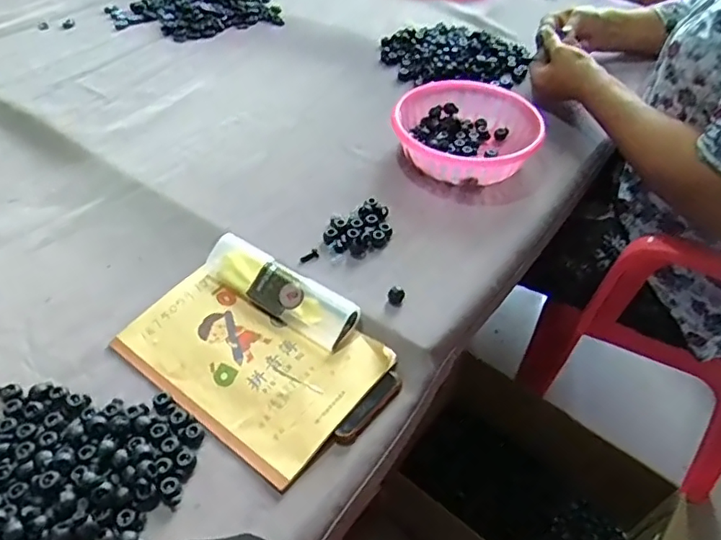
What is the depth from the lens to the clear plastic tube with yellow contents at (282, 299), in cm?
52.8
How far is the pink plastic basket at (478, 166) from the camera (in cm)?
66.0
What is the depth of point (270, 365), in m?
0.487
